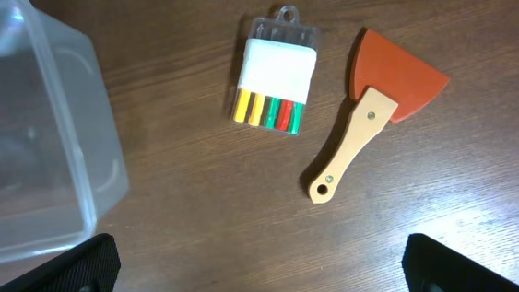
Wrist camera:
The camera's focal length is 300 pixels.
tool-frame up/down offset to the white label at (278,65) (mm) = up by 15
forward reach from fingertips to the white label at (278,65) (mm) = 230
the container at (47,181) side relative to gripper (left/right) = left
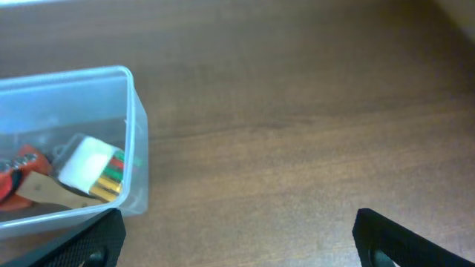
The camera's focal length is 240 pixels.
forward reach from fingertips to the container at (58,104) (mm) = 260
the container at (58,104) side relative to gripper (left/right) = left
